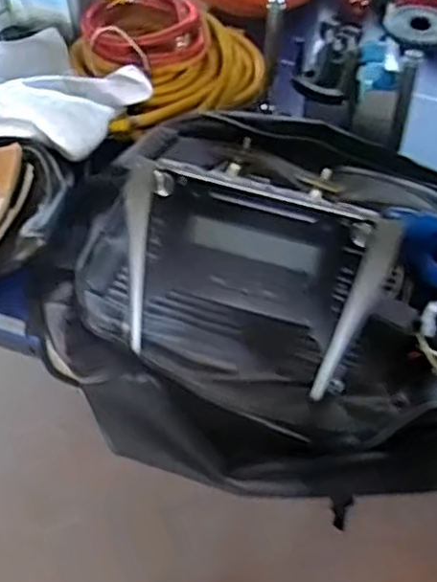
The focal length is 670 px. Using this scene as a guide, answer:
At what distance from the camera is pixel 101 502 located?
5.428 feet

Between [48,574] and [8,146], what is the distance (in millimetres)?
1091

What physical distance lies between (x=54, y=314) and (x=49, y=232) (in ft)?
0.432

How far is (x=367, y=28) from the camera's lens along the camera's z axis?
140.6 centimetres

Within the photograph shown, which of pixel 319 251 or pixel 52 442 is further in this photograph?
pixel 52 442

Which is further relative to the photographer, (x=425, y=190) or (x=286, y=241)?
(x=425, y=190)

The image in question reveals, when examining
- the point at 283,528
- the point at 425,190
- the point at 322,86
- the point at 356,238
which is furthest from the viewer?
the point at 283,528

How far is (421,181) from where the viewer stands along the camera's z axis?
104.1 centimetres

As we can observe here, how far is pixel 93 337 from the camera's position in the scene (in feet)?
2.907

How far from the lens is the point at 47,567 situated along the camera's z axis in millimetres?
1651

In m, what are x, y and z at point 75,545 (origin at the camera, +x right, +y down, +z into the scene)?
(-0.362, 0.642, 1.650)

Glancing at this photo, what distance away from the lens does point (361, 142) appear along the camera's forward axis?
110.1 centimetres

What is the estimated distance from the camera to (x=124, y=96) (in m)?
1.152

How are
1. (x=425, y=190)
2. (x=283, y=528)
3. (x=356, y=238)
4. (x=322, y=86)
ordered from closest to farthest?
1. (x=356, y=238)
2. (x=425, y=190)
3. (x=322, y=86)
4. (x=283, y=528)

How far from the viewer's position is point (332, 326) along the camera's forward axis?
31.30 inches

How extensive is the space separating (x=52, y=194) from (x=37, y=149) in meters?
0.085

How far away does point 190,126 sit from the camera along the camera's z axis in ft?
3.522

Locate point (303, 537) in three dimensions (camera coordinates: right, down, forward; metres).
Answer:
(0.204, 0.594, 1.546)

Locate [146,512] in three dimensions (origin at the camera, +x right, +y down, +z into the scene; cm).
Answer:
(-18.1, 55.3, 162.9)

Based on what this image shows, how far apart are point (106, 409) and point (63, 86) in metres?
0.563

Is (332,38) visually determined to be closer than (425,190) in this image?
No

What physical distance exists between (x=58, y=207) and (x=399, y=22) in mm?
535

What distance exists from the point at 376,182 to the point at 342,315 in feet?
1.130
